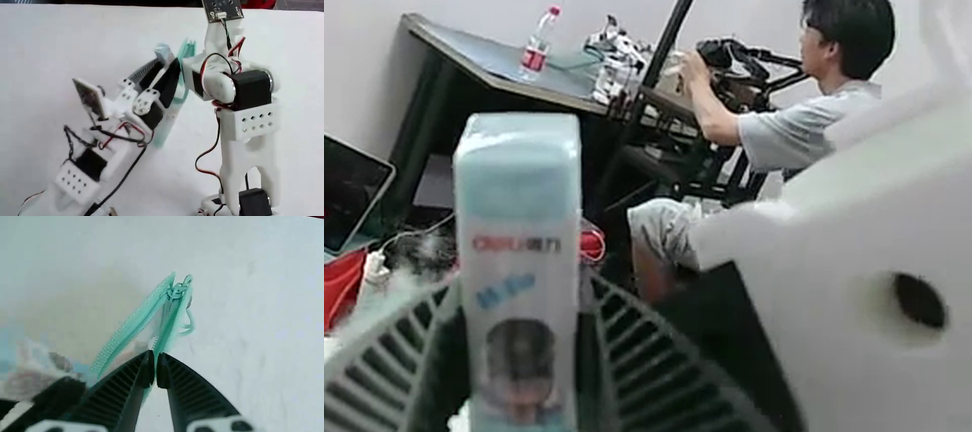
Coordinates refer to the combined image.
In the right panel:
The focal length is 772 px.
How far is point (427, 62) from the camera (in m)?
2.266
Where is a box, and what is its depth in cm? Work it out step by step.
Pixel: (520, 227)
Endpoints: (465, 312), (577, 312)
Size in pixels = 577 − 465 = 112 px
Physical size ≈ 1.7 cm
Depth = focal length × physical size / size in pixels = 772 × 1.7 / 112 = 11.7 cm
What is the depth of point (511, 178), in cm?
11.0
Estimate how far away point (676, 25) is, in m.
2.190
